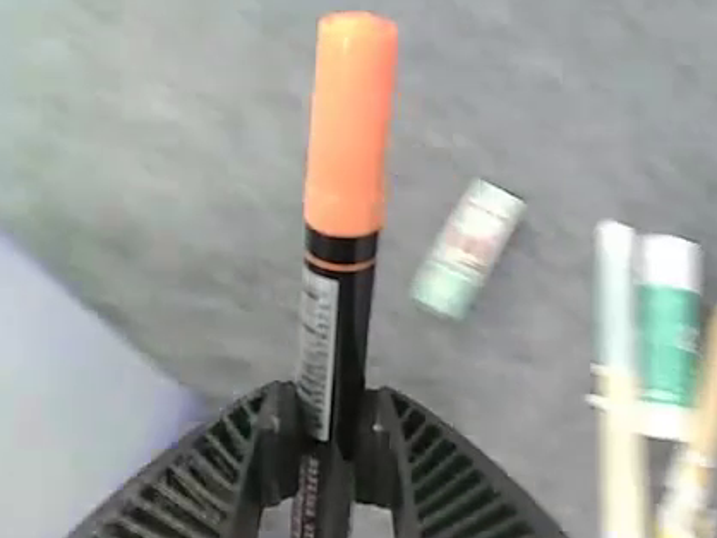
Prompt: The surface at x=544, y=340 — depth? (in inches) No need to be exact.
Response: The z-distance from the camera to the surface at x=544, y=340 is 13 in.

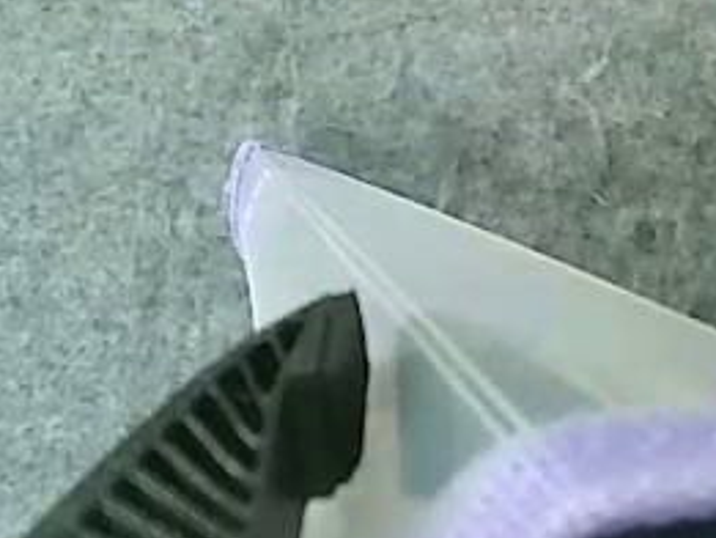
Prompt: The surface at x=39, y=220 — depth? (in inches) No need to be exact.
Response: The z-distance from the camera to the surface at x=39, y=220 is 11 in.

